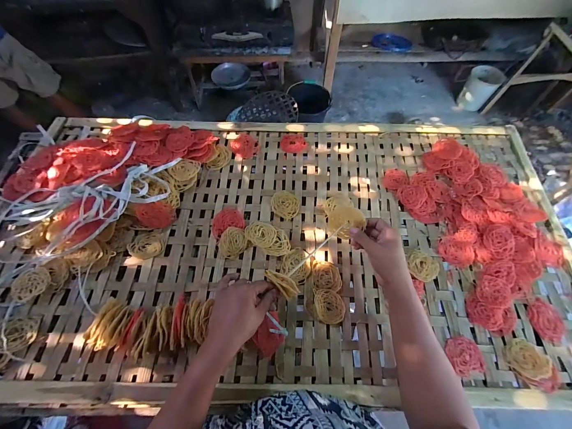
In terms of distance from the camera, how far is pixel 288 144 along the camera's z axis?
65.3 cm

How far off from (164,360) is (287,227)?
0.326m

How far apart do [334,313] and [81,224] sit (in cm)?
49.8

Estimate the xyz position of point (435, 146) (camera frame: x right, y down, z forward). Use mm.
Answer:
(376, -171, 650)

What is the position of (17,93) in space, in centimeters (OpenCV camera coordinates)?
(-155.2, -70.3, 149.4)

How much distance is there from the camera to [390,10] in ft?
4.873

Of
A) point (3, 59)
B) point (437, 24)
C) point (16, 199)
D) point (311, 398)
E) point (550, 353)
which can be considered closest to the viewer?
point (311, 398)

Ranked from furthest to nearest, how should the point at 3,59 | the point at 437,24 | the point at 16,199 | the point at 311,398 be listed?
the point at 437,24
the point at 3,59
the point at 16,199
the point at 311,398

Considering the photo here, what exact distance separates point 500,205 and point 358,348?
43.9 centimetres

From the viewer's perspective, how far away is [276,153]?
644 mm

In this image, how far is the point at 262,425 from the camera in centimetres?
31.9

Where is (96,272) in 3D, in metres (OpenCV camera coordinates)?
(-0.367, 0.112, 0.499)

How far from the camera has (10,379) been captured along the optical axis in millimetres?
412

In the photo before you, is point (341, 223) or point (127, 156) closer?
point (341, 223)

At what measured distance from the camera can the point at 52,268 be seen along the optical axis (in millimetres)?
484

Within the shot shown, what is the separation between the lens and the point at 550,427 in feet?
3.633

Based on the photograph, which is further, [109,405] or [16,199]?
[16,199]

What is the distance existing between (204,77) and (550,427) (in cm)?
296.5

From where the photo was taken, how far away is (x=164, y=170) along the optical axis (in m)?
0.584

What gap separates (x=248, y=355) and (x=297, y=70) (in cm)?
228.6

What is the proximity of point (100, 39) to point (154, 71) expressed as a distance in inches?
13.64

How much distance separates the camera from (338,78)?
223.3 centimetres

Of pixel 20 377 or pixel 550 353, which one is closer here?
pixel 20 377
